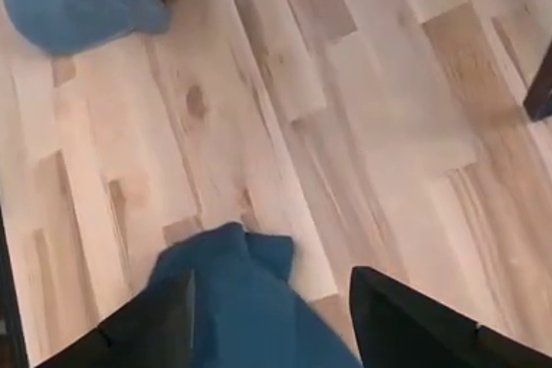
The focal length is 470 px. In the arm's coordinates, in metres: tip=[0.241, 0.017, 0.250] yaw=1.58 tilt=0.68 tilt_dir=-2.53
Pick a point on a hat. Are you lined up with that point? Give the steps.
Hat: pixel (79, 2)
Spot straight below the gripper: (396, 290)
Error right in the picture ≈ -0.269 m
Error up in the picture ≈ 0.275 m
Picture right, in the arm's axes = (cos(yaw), sin(yaw)) = (cos(1.58), sin(1.58)) = (-0.009, 1.000)
Picture up, in the arm's axes = (-sin(yaw), cos(yaw)) = (-1.000, -0.009)
Move = error right × picture right + error up × picture up = -0.269 × (-0.009, 1.000) + 0.275 × (-1.000, -0.009) = (-0.273, -0.271) m
Goal = tip + move = (0.241, 0.017) + (-0.273, -0.271) = (-0.032, -0.254) m
Distance to move = √((-0.273)² + (-0.271)²) = 0.385 m
Lined up (within 0.02 m)? 0.385 ≥ 0.02, so no
